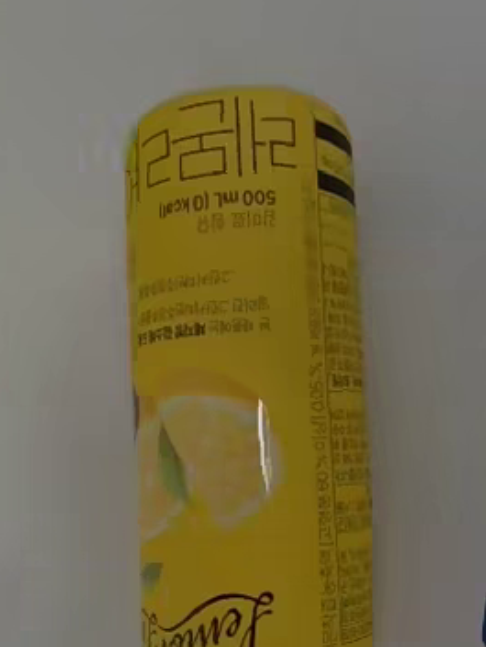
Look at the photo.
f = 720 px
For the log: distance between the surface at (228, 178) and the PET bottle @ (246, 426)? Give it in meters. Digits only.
0.059
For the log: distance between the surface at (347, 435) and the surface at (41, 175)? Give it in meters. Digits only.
0.149
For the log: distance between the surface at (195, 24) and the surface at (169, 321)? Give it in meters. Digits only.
0.129
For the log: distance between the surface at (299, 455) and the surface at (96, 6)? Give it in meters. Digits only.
0.185
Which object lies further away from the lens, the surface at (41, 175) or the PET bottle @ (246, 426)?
surface at (41, 175)
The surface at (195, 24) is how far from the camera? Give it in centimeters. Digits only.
25.7
